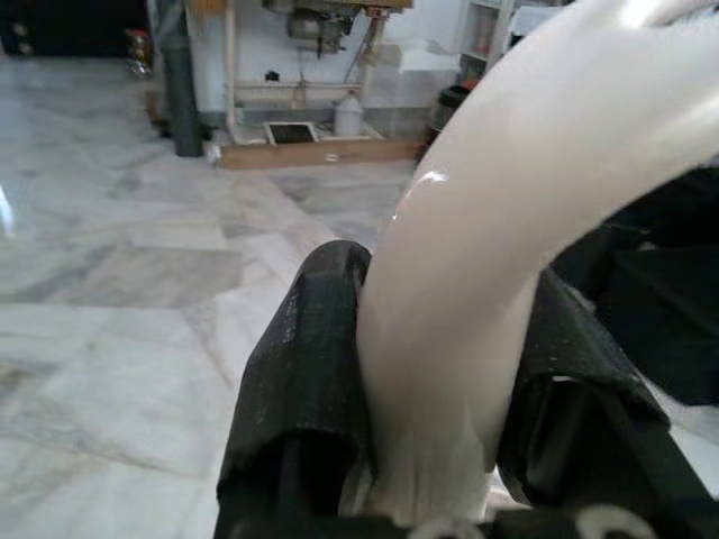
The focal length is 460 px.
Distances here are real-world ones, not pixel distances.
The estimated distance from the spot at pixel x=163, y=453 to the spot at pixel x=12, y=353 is 18 inches.
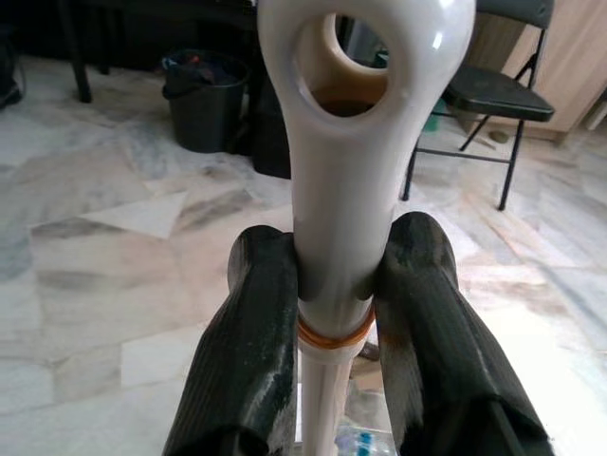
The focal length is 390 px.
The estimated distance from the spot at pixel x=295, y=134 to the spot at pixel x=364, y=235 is 1 inch.
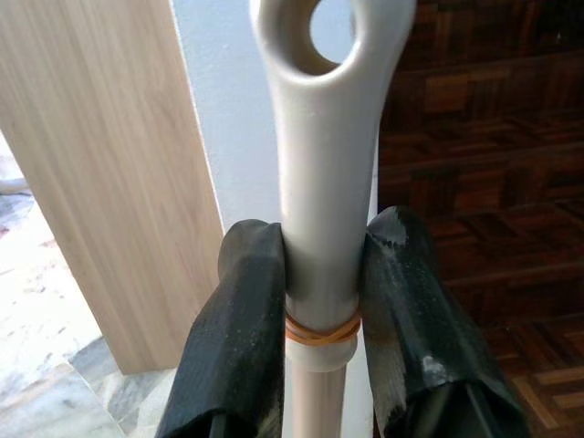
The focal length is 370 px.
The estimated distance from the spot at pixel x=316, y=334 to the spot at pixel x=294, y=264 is 1 inch.
